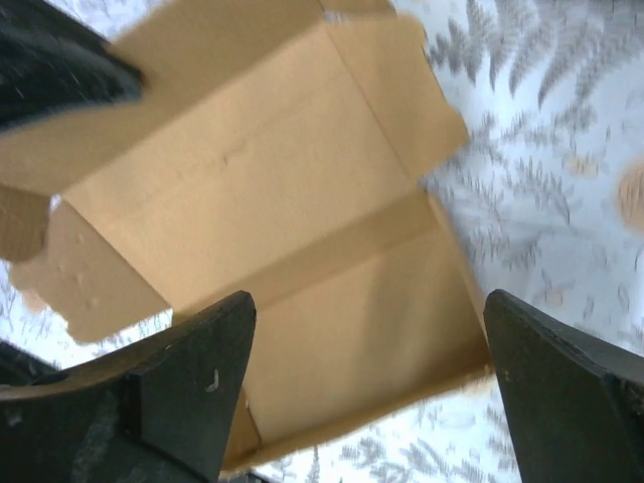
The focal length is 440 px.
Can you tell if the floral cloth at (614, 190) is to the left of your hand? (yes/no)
No

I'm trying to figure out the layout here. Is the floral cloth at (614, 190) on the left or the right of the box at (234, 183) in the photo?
Right

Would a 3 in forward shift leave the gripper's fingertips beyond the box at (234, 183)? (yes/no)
No

